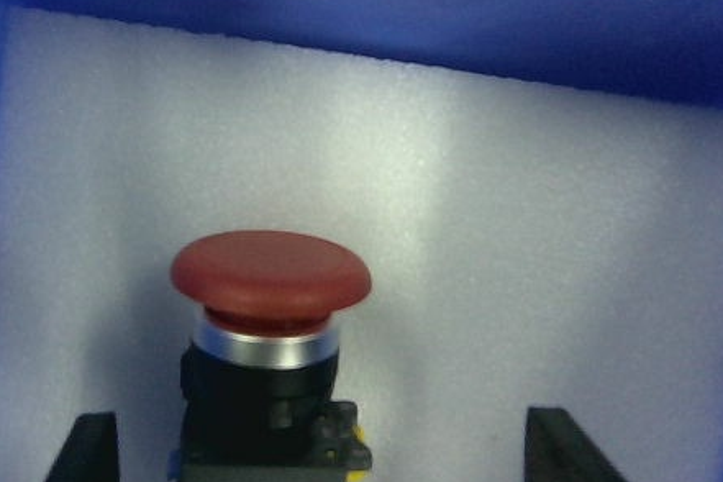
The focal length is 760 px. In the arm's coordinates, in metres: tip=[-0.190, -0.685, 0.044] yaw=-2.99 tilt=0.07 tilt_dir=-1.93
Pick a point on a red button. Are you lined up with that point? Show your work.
Red button: pixel (261, 281)
Spot straight below the gripper: (318, 436)
Offset right in the picture ≈ -0.012 m
Offset up in the picture ≈ 0.037 m
Picture right, in the arm's axes = (cos(yaw), sin(yaw)) = (cos(-2.99), sin(-2.99)) = (-0.989, -0.151)
Picture up, in the arm's axes = (-sin(yaw), cos(yaw)) = (0.151, -0.989)
Move = offset right * picture right + offset up * picture up = -0.012 * (-0.989, -0.151) + 0.037 * (0.151, -0.989) = (0.017, -0.035) m
Target = tip + move = (-0.190, -0.685) + (0.017, -0.035) = (-0.173, -0.720) m
Length of the move = sqrt(0.017^2 + (-0.035)^2) = 0.039 m
Lined up (within 0.02 m)? 0.039 >= 0.02, so no
